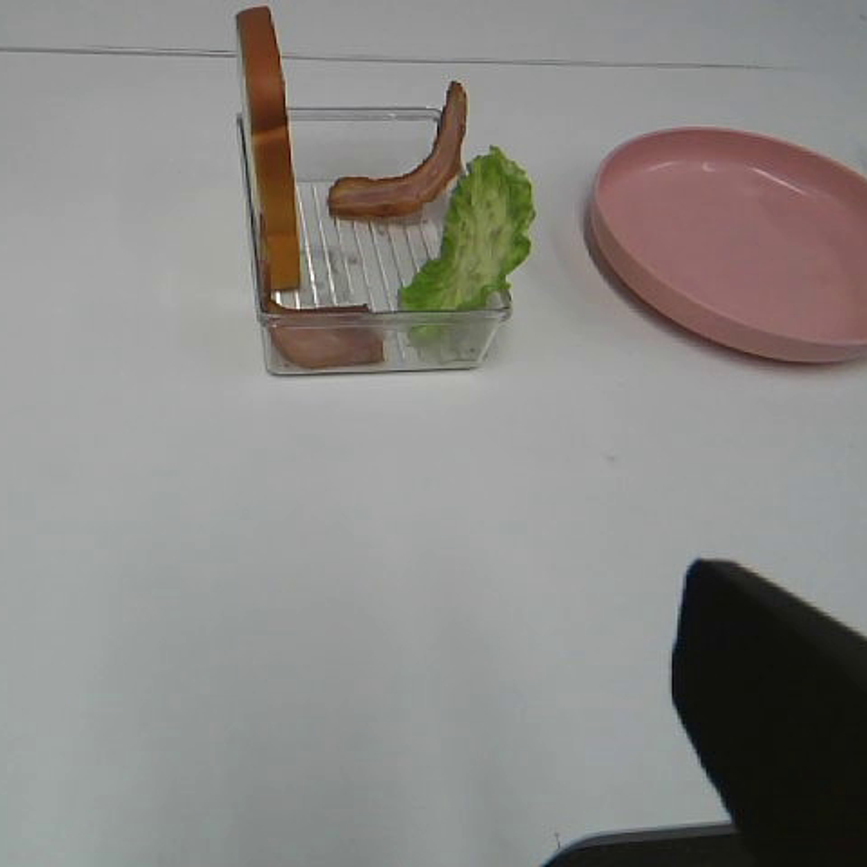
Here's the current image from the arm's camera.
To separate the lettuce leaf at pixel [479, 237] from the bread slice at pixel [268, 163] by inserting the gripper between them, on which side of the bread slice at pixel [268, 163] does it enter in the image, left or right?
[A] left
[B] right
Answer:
[B] right
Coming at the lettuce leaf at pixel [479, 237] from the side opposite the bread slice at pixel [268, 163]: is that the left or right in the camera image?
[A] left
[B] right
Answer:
[B] right
